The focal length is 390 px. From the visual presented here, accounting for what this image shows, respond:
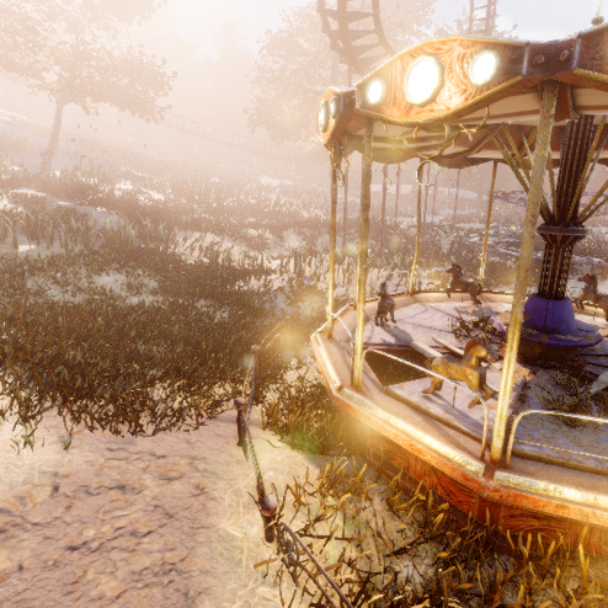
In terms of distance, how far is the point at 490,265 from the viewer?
67.4 feet

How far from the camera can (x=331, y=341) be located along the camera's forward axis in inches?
271

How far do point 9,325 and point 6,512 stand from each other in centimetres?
486

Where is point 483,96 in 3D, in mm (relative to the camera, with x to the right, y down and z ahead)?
(1420, -1639, 2961)

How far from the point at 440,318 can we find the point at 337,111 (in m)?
5.39

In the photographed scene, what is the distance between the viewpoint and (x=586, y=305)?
29.9 feet

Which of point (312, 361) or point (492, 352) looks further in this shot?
point (312, 361)

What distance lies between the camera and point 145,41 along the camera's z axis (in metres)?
76.0

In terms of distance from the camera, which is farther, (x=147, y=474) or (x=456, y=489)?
(x=147, y=474)

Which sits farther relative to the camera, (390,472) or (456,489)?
(390,472)

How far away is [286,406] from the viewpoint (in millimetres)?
7309

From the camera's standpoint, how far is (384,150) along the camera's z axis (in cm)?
748

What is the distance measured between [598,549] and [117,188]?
34.2 metres

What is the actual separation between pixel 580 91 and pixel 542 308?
3975 mm

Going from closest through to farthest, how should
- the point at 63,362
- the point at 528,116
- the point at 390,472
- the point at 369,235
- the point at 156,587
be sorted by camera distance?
the point at 156,587
the point at 528,116
the point at 390,472
the point at 63,362
the point at 369,235

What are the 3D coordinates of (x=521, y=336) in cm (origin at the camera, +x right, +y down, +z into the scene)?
(350, 52, 608)

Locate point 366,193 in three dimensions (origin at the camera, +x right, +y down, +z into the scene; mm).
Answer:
(739, -1289, 4507)

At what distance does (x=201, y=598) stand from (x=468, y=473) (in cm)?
252

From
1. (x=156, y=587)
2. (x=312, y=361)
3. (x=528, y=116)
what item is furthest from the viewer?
(x=312, y=361)

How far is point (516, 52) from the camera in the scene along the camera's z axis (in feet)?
8.94

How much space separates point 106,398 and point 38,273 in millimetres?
7631

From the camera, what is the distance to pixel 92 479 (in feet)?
15.1

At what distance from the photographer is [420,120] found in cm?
344
